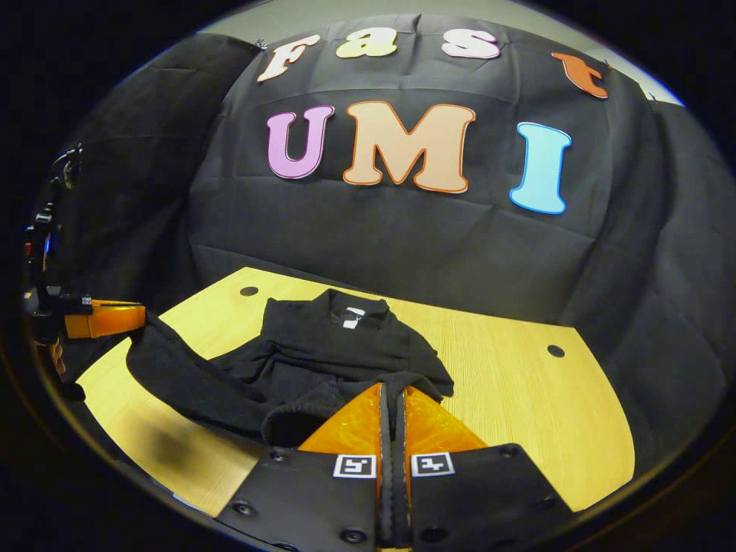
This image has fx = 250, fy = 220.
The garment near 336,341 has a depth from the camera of 16.9 in.
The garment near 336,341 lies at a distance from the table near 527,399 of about 14.4 in.
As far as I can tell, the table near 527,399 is 12.8 in from the camera.
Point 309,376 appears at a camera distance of 13.9 in.
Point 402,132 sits 23.5 in from the camera.
